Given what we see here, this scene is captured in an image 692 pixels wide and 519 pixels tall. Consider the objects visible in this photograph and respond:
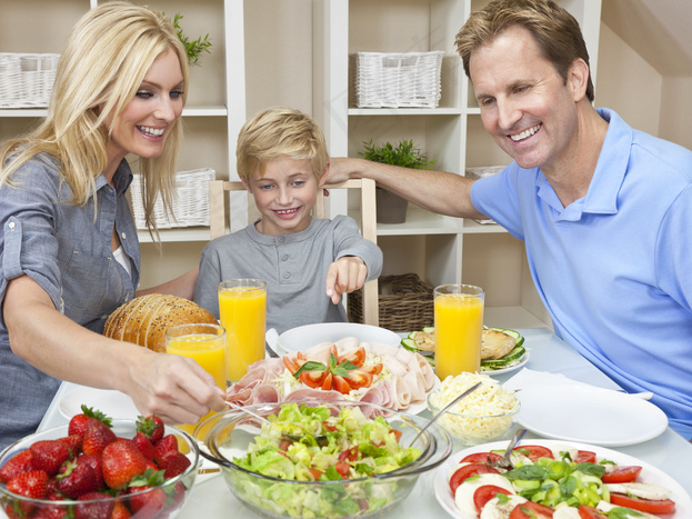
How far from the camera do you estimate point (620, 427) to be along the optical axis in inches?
41.8

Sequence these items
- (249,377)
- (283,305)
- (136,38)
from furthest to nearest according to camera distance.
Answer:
(283,305) → (136,38) → (249,377)

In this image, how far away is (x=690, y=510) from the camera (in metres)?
0.80

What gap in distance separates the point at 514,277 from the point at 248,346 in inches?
91.4

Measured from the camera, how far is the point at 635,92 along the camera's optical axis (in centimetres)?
315

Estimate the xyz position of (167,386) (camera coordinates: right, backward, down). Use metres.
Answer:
(-0.23, -0.87, 0.16)

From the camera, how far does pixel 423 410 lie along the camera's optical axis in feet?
3.71

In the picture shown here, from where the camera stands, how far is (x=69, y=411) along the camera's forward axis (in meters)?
1.06

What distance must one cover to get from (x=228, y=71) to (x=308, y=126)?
0.65m

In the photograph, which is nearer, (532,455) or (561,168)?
(532,455)

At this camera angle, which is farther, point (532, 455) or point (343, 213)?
point (343, 213)

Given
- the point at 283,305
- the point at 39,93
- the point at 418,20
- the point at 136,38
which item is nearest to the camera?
the point at 136,38

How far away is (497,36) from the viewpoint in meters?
1.47

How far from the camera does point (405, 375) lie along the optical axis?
3.70 ft

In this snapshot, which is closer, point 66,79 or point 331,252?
point 66,79

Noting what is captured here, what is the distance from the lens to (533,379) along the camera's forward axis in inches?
49.0

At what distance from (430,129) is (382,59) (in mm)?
569

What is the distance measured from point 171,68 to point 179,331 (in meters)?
0.77

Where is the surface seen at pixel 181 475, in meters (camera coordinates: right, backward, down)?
(-0.17, -0.72, 0.22)

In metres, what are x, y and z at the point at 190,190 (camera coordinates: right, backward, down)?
(-0.58, -2.60, -0.26)

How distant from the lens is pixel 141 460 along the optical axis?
0.71 meters

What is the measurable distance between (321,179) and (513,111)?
0.70 metres

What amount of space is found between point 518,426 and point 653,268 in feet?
1.75
